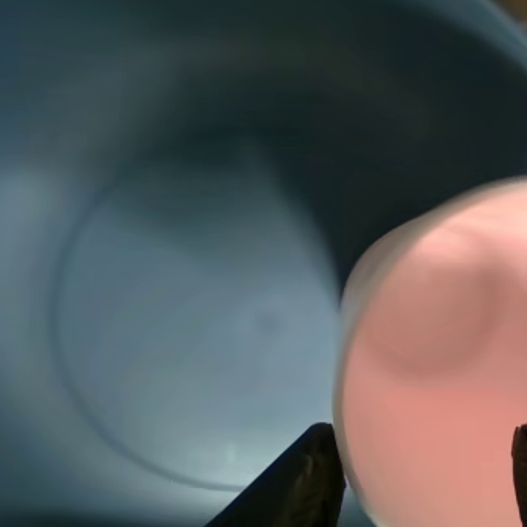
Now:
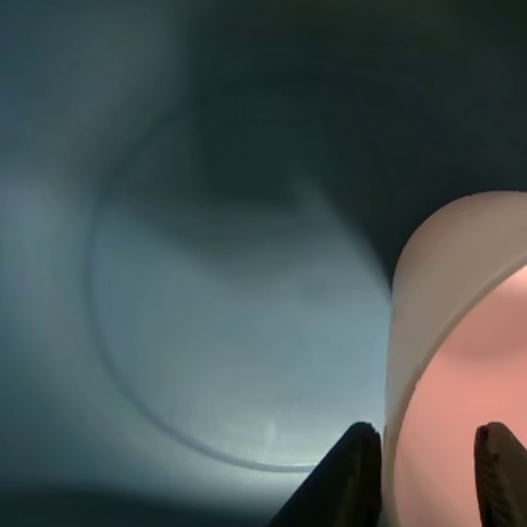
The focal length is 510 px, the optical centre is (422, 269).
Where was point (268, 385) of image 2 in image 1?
[226, 410]
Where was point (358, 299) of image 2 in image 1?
[309, 328]
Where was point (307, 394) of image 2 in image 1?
[263, 417]
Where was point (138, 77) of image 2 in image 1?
[99, 136]
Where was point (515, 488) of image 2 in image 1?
on the gripper
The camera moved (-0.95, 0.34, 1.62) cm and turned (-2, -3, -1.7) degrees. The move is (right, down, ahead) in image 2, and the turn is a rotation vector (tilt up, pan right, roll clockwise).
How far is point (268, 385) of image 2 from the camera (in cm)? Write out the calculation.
In image 1: (226, 410)
Lens distortion: small
Without the rotation = (226, 410) rotated by (2, 3, 1.7) degrees = (254, 383)
Shift in x = 254 - 268 = -14 px
Pixels from centre = 254 - 422 = -168 px
Depth = (focal length × move right - pixels from centre × move ahead) / shift = (510 × (-0.95) - (-168) × 1.62) / (-14) = (-484.5 - (-272.16)) / (-14) = -212.34 / (-14) = 15.2 cm
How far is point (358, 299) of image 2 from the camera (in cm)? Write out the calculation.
In image 1: (309, 328)
Lens distortion: small
Without the rotation = (309, 328) rotated by (2, 3, 1.7) degrees = (336, 307)
Shift in x = 336 - 358 = -22 px
Pixels from centre = 336 - 422 = -86 px
Depth = (focal length × move right - pixels from centre × move ahead) / shift = (510 × (-0.95) - (-86) × 1.62) / (-22) = (-484.5 - (-139.32)) / (-22) = -345.18 / (-22) = 15.7 cm
